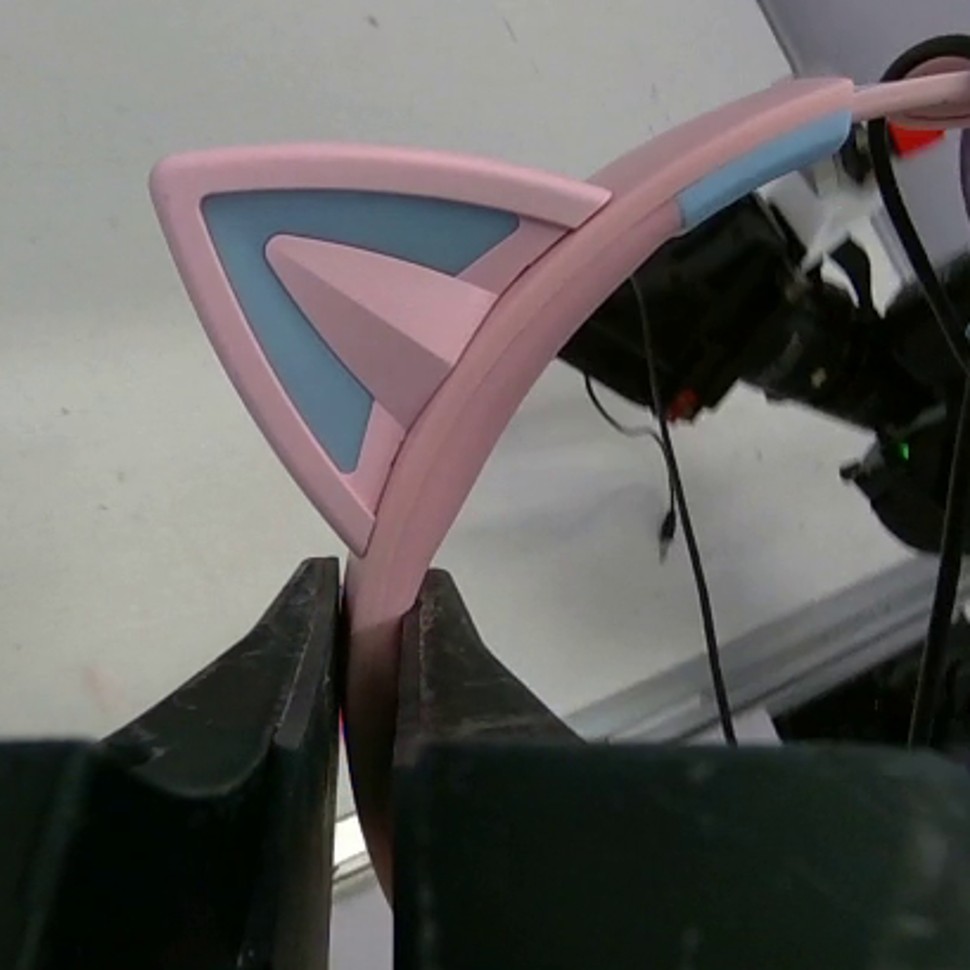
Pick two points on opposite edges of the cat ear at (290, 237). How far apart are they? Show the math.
Actual span ≈ 3.9 cm
Endpoints: (173, 156), (459, 355)
Apparent span = sqrt((459 - 173)^2 + (355 - 156)^2) = 348 px
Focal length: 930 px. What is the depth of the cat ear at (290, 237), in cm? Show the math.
Depth = focal length * actual span / apparent span = 930 * 3.9 / 348 = 10.4 cm
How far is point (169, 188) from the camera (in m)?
0.10
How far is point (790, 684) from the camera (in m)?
0.60
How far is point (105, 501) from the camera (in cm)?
48.0
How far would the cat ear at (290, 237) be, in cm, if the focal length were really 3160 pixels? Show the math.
Depth = focal length * actual span / apparent span = 3160 * 3.9 / 348 = 35.4 cm
